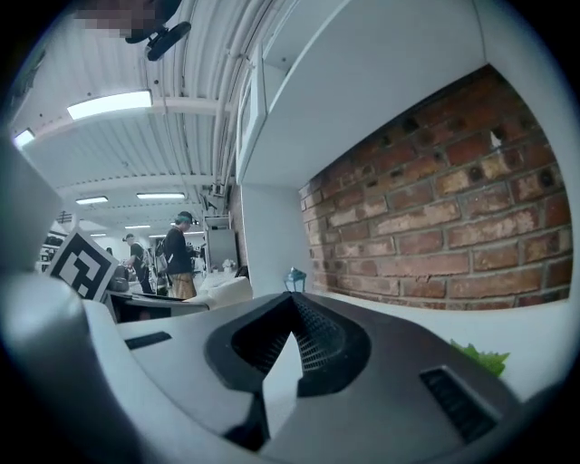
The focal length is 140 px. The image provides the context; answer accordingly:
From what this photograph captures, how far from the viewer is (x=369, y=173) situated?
374mm

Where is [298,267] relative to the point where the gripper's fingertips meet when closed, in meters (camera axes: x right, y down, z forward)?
(0.038, 0.103, 0.407)

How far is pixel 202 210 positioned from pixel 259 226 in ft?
13.491

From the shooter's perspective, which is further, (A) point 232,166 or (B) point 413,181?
(A) point 232,166

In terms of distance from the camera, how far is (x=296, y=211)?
0.561m

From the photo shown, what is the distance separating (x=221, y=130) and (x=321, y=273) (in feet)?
6.593

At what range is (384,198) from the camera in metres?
0.341

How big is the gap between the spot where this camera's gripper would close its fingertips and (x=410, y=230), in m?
0.362

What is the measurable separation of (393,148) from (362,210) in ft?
0.683

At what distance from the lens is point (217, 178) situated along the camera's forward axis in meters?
2.600

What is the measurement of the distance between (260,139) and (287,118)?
82 millimetres

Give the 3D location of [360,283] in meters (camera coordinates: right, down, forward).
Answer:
(0.236, 0.191, 0.420)

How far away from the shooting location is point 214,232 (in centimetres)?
249.6

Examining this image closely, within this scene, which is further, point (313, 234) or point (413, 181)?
point (313, 234)

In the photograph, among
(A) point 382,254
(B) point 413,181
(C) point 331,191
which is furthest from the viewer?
(C) point 331,191

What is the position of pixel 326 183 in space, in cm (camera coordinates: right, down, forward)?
(14.6, -17.7, 53.4)

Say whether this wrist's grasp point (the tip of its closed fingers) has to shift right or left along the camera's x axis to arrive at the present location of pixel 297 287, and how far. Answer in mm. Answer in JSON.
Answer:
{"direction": "right", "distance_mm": 28}

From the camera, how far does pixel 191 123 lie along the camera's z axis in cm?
155.4

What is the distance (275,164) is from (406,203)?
15.09 inches

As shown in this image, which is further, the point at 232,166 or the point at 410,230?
the point at 232,166

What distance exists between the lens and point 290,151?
35.0cm

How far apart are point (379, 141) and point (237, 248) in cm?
280.4

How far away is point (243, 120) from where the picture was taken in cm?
46.2

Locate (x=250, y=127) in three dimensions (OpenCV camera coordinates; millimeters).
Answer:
(-92, -231, 271)

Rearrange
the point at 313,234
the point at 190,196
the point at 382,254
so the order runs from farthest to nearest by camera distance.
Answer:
1. the point at 190,196
2. the point at 313,234
3. the point at 382,254

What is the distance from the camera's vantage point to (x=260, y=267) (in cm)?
45.0

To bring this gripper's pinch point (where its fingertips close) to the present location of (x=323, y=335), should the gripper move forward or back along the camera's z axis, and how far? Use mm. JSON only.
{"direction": "back", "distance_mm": 38}
